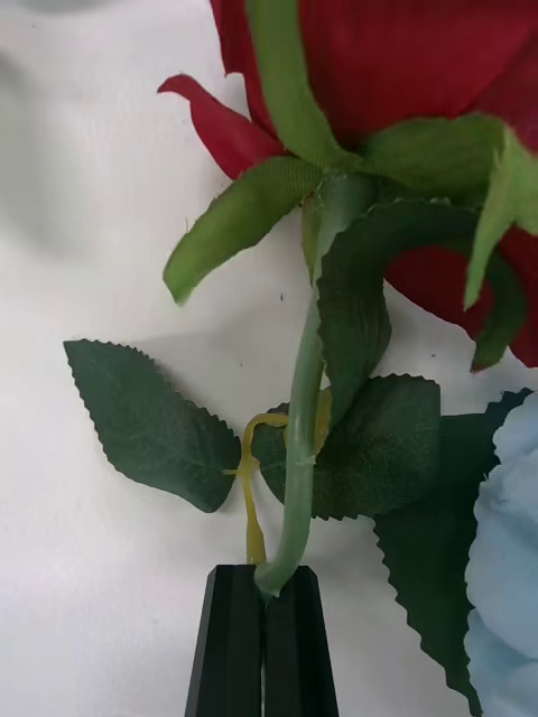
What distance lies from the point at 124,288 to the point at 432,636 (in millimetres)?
120

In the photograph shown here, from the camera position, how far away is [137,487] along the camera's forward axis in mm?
120

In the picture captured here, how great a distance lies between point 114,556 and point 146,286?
0.246 ft

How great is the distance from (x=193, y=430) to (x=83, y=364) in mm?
35

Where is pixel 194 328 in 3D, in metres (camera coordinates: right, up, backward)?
(-0.019, 0.008, -0.115)

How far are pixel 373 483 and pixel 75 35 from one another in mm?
137

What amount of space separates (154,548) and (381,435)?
0.069 metres

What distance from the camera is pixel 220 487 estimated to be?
115 mm

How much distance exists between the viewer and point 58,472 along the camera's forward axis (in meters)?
0.121

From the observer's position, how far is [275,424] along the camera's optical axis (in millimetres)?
114

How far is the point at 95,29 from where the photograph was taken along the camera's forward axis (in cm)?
11.2

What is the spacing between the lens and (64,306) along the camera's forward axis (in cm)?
11.7

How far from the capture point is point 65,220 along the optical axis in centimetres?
11.6

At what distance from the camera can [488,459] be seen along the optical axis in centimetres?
10.3

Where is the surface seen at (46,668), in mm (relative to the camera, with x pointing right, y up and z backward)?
(-63, -89, -125)

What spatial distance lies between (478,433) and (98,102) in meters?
0.128

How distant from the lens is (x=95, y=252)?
11.6 cm

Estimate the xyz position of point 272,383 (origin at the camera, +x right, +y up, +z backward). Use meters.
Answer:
(0.002, -0.006, -0.115)
